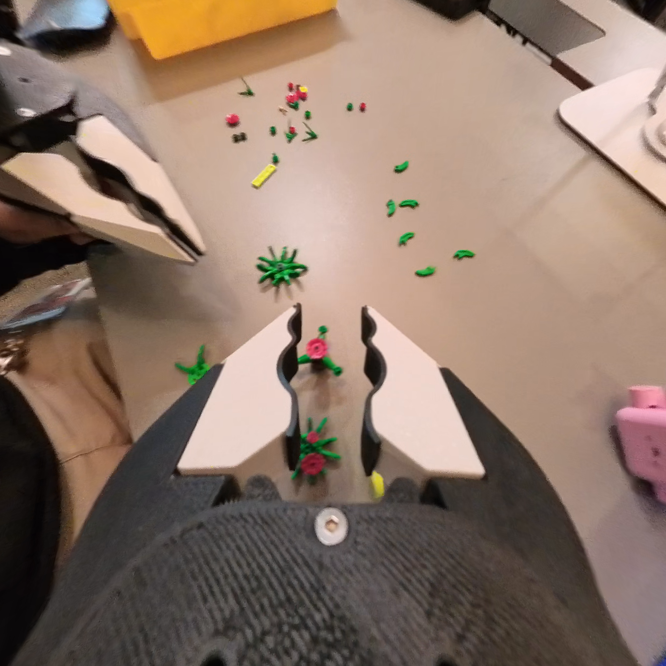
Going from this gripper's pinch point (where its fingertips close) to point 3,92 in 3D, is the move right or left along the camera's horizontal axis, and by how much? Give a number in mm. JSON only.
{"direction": "left", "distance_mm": 183}

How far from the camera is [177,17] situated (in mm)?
336

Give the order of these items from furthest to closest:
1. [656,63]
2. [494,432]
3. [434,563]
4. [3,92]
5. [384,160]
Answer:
[656,63] → [384,160] → [3,92] → [494,432] → [434,563]

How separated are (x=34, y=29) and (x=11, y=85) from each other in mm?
381

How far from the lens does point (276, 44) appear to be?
374 mm

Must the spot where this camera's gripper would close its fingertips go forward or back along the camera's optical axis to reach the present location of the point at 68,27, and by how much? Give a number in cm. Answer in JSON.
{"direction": "forward", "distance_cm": 20.2}

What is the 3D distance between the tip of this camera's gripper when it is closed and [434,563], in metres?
0.120

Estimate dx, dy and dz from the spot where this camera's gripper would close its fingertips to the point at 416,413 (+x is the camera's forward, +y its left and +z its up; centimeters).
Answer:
(-7.6, -2.3, -3.6)

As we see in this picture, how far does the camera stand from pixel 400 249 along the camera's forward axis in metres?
0.264

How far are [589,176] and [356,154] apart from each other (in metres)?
0.243

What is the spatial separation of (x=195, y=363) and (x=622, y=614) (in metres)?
0.331

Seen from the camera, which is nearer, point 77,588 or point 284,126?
point 77,588

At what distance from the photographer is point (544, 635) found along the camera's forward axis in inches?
1.52

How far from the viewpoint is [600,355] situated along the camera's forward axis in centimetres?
22.7

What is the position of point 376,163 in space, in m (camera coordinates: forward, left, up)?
(0.301, -0.046, 0.182)

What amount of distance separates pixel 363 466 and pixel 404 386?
14.1 centimetres

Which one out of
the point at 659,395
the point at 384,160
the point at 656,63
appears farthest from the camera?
the point at 656,63

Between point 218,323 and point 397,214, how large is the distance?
0.199 m

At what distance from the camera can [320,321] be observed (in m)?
0.240

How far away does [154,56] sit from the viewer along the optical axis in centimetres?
35.9

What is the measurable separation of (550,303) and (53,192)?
0.359 m

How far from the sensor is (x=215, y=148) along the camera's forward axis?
31.0 cm

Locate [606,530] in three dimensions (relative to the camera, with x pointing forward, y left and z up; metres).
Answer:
(0.186, -0.183, -0.132)

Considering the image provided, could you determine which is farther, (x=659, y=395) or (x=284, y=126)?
(x=284, y=126)

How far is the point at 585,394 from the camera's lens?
0.216 meters

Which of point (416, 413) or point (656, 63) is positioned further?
point (656, 63)

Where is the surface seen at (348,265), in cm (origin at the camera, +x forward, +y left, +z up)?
(25.8, -1.4, 6.2)
